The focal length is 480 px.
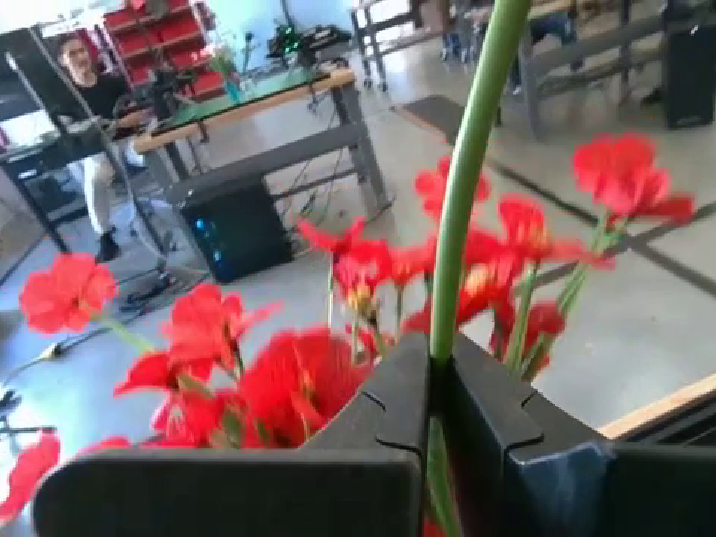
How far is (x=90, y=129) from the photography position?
104.96 inches

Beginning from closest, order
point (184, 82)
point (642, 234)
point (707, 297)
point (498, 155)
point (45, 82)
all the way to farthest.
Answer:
point (707, 297)
point (642, 234)
point (45, 82)
point (184, 82)
point (498, 155)

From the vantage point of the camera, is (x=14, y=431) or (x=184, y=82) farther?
(x=184, y=82)

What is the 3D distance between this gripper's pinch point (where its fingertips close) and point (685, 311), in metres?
1.946

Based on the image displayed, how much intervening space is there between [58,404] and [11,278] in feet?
6.988

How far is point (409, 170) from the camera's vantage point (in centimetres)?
358.6

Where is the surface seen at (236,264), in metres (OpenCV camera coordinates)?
(-0.710, -0.021, 2.905)

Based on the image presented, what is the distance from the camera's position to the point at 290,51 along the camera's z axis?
3.116 meters

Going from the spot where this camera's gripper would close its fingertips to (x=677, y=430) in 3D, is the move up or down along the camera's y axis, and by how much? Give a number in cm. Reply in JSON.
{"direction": "down", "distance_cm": 11.4}

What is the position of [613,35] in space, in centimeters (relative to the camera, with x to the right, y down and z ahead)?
(172.4, -157.3, 313.3)

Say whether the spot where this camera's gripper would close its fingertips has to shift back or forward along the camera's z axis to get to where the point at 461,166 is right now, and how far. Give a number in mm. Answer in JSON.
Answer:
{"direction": "back", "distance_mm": 29}

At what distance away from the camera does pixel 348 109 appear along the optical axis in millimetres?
3008

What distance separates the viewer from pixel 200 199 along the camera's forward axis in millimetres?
2698

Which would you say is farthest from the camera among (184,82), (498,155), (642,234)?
(498,155)

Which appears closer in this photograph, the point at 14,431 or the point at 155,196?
the point at 14,431

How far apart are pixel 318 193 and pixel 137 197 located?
1.149 meters

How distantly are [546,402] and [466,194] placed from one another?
35mm

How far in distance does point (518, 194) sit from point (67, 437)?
2.521 meters

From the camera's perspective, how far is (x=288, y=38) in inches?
121.01

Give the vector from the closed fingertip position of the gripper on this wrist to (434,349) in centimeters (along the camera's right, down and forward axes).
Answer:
(-0.3, -0.5, -1.9)

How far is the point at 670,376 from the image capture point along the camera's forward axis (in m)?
1.458

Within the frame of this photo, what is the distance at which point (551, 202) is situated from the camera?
2564mm

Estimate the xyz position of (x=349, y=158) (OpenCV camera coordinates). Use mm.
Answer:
(-52, -775, 3446)

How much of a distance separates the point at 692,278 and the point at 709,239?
293 mm

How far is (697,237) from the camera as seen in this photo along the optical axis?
77.82 inches

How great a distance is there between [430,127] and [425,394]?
14.602ft

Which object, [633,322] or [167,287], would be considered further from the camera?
[167,287]
